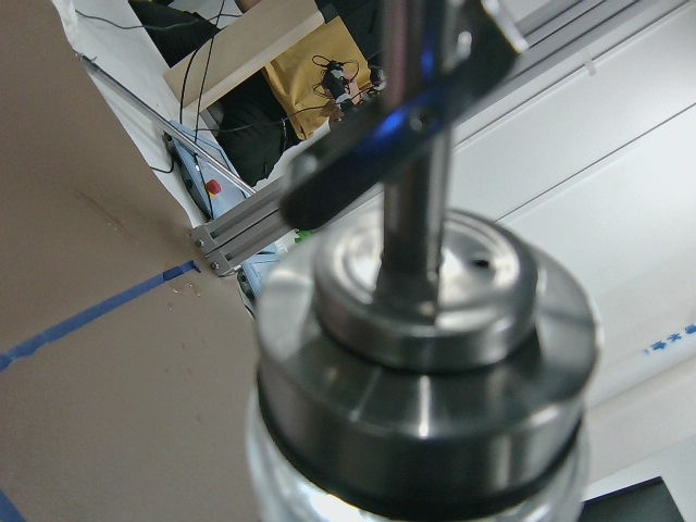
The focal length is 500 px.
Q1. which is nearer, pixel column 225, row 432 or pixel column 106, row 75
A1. Pixel column 225, row 432.

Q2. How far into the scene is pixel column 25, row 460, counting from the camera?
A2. Approx. 28.3 cm.

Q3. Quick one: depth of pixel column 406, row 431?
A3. Approx. 10.7 cm.

